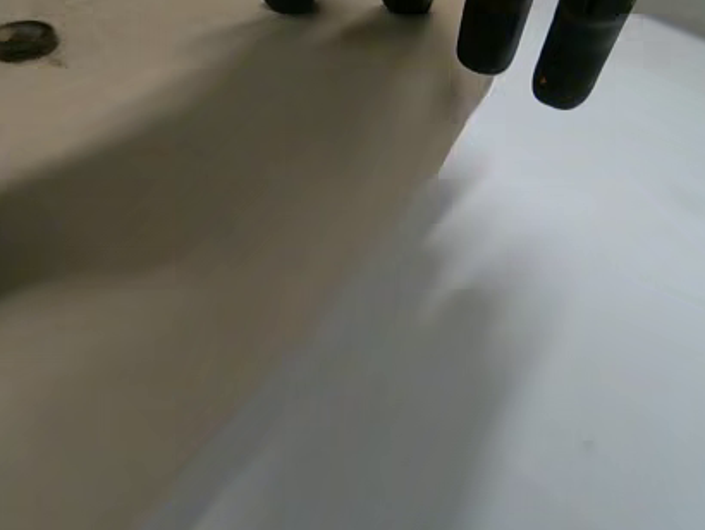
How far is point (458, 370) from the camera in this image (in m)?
0.20

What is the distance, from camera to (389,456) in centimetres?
16.6

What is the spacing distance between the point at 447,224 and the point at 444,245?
0.01 m

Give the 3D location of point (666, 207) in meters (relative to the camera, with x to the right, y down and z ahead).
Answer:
(0.136, -0.025, 0.310)

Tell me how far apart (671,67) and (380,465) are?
1.410 ft

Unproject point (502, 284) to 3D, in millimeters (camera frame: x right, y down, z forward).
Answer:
(50, 6, 233)

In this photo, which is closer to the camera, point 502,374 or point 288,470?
point 288,470

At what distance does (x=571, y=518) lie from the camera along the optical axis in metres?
0.17

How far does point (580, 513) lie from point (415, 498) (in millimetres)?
41

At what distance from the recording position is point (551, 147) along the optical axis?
1.076ft

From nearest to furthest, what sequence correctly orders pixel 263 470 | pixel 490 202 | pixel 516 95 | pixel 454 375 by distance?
pixel 263 470, pixel 454 375, pixel 490 202, pixel 516 95

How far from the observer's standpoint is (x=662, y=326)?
0.781ft

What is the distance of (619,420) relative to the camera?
19.7 cm

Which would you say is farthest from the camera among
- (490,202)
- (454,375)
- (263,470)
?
(490,202)

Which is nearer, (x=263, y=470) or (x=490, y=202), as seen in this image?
(x=263, y=470)

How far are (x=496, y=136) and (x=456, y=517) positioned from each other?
0.20m

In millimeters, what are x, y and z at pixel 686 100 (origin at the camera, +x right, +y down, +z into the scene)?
(206, -102, 440)

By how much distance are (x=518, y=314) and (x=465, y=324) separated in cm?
2.2

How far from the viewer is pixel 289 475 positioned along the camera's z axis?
0.15 m

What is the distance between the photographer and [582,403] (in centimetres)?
19.9

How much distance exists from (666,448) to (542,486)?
43 mm

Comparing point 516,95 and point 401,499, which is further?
point 516,95

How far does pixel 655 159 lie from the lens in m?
0.35
